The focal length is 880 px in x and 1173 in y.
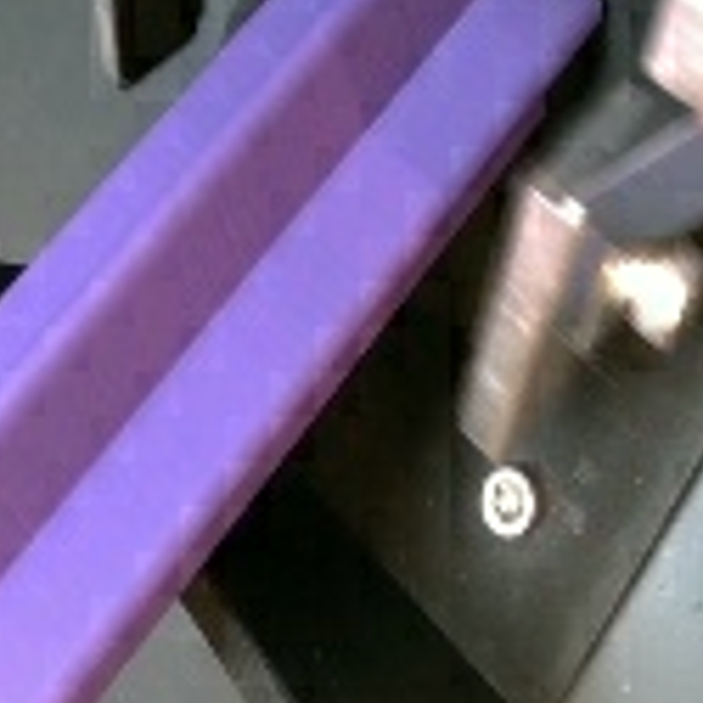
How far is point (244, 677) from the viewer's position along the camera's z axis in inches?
5.21

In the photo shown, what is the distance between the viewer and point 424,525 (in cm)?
17.6

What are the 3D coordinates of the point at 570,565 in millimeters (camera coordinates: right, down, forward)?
(39, 29, 163)

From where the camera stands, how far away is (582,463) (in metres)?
0.163

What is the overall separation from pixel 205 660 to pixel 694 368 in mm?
119

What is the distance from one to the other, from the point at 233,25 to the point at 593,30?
85 millimetres

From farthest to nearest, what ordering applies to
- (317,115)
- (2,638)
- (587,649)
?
(587,649), (317,115), (2,638)

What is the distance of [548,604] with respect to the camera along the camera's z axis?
0.165 meters

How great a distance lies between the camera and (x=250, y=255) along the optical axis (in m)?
0.125

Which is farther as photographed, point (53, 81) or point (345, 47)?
point (53, 81)

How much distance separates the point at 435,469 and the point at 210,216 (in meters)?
0.073

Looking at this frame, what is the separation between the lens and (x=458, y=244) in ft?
0.569

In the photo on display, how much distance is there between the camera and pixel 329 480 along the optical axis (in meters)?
0.185

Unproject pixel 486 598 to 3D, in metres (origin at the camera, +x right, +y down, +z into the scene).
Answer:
(0.025, 0.035, 0.170)

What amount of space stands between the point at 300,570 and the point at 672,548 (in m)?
0.066

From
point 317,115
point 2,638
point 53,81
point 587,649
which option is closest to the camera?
point 2,638

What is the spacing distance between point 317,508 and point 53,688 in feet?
0.268

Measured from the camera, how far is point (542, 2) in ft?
0.464

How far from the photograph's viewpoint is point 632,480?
0.522 ft

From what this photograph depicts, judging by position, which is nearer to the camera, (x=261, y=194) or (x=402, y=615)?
(x=261, y=194)

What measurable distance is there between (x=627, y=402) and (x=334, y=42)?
73 mm

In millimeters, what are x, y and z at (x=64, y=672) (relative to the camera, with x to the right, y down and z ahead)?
(-35, 30, 105)
